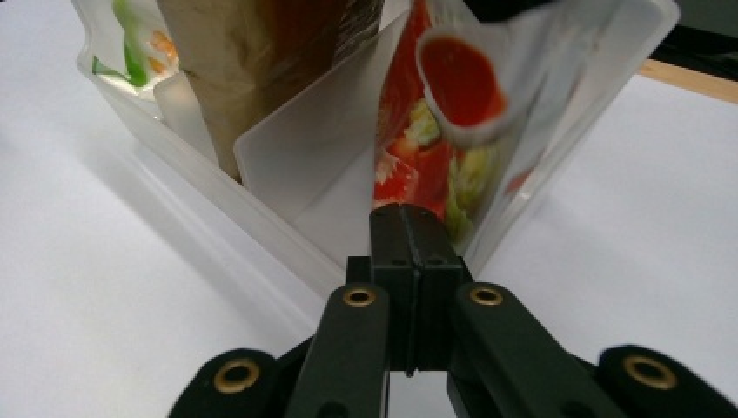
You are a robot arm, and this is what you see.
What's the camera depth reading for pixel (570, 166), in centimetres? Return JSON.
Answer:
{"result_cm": 20.7}
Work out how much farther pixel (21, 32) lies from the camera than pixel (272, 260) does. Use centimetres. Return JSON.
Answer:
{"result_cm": 14.5}
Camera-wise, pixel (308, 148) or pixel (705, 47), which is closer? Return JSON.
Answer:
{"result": "pixel (308, 148)"}
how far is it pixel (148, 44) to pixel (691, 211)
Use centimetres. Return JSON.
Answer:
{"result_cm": 27.7}
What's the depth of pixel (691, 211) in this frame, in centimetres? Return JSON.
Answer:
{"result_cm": 18.7}
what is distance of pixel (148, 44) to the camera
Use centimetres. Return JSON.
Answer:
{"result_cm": 17.8}
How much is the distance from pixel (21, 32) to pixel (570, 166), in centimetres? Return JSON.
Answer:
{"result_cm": 43.6}
